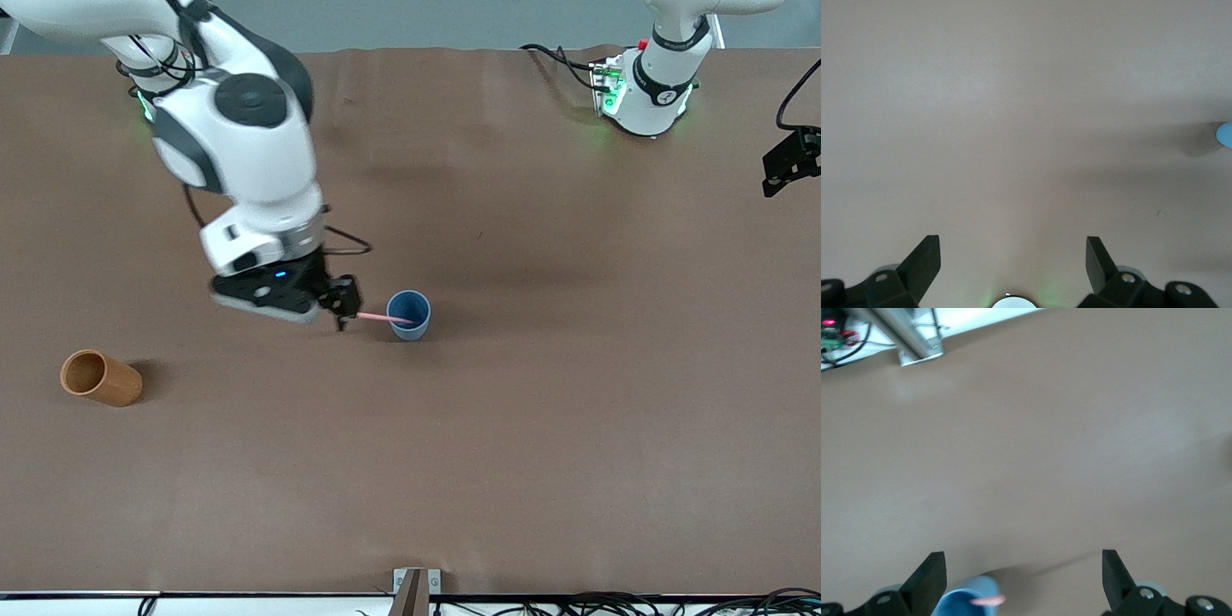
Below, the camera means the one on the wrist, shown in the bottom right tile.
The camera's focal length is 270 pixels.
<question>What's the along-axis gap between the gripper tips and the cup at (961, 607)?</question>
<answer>~8.3 in.</answer>
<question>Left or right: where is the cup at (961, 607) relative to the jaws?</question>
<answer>Left.</answer>
